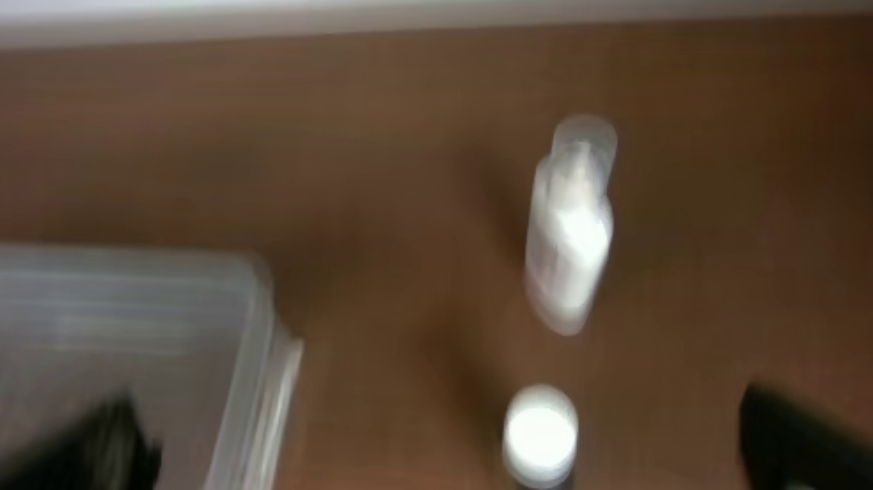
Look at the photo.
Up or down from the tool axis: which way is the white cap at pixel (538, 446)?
It's down in the gripper's frame.

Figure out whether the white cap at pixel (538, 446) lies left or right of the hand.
I'd say right.

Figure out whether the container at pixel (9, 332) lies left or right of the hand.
I'd say left.

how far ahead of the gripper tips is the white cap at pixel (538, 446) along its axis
101 mm or so.

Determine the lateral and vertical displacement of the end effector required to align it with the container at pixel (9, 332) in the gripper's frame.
Go 296 mm left and 178 mm down.

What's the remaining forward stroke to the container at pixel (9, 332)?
Estimated 266 mm.

